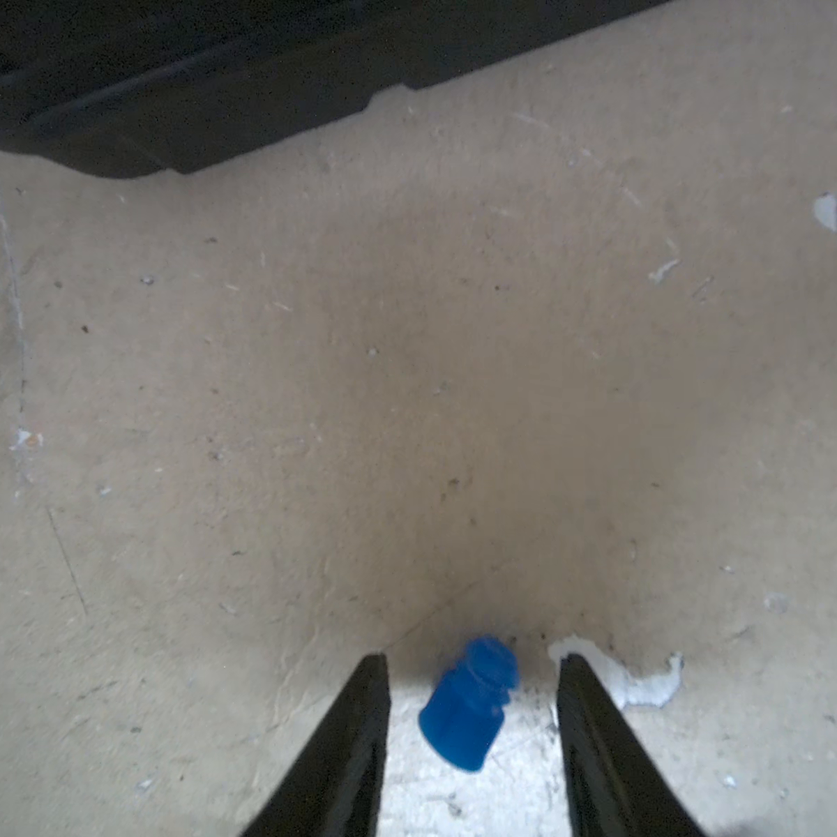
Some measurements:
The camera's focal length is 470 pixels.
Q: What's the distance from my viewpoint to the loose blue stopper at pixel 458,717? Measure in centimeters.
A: 9.6 centimeters
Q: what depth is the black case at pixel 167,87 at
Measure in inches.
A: 2.9 inches
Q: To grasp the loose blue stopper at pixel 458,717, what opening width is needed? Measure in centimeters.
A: 1.5 centimeters
